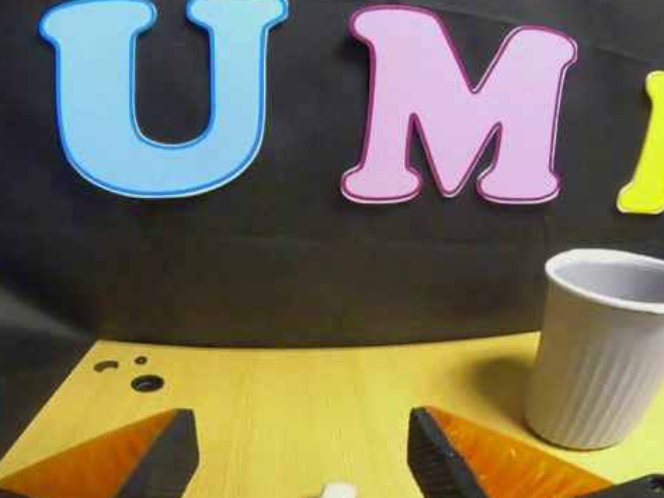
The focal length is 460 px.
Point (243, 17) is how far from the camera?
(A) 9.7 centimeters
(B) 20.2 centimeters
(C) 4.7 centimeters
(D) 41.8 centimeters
(D) 41.8 centimeters
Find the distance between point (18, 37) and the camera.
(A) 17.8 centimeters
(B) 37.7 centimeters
(B) 37.7 centimeters
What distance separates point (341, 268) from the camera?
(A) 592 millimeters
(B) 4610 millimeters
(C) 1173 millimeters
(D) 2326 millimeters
(A) 592 millimeters
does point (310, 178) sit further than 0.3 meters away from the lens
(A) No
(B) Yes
(B) Yes
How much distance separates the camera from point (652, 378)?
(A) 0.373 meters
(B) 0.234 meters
(A) 0.373 meters
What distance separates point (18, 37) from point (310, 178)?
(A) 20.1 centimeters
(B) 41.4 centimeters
(B) 41.4 centimeters
